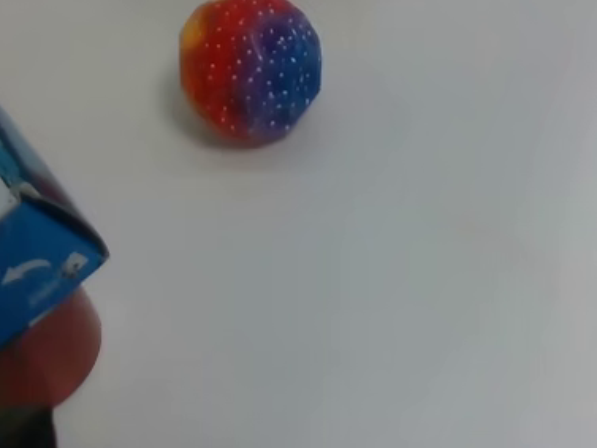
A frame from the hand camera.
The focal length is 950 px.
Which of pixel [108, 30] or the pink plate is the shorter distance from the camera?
I don't see any pink plate in this image.

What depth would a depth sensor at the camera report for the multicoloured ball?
350 mm

